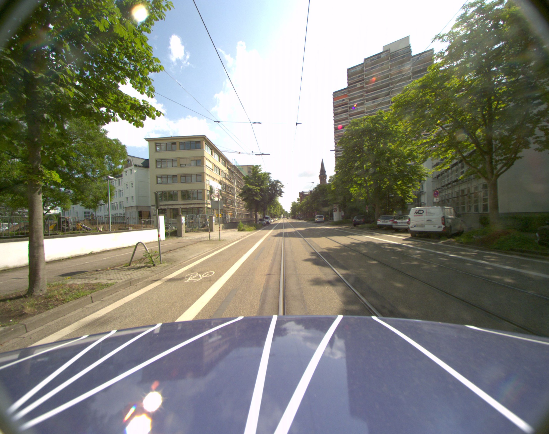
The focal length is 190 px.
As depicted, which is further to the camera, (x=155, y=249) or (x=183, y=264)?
(x=155, y=249)

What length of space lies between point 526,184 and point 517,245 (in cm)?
1391

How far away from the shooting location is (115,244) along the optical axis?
10.2 meters

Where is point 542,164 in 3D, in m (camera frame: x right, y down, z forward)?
(20.66, -4.24, 14.90)

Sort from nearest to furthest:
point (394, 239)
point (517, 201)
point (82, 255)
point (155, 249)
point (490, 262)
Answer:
1. point (490, 262)
2. point (82, 255)
3. point (155, 249)
4. point (394, 239)
5. point (517, 201)

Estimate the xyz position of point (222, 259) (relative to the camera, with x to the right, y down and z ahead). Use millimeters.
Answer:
(-2276, 1717, 8216)

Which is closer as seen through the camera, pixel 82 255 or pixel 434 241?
pixel 82 255

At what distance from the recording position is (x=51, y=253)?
7409 mm

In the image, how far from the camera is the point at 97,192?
47.6 ft

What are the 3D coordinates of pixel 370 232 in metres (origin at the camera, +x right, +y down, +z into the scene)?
(9.22, 1.26, 18.71)

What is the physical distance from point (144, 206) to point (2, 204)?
3786 cm

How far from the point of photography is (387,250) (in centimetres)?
895

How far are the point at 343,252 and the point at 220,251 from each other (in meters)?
6.23

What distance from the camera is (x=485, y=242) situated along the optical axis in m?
8.45

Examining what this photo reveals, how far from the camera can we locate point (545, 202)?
1488 cm

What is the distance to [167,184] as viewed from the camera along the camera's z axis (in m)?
45.3

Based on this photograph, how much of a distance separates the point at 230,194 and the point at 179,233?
164ft

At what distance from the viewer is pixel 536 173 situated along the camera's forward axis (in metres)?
15.1

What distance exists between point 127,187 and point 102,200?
50.1m

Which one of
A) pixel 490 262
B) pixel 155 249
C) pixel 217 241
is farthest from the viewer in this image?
pixel 217 241

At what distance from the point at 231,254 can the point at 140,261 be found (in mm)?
3781

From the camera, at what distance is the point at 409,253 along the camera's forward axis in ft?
26.6

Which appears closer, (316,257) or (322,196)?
(316,257)
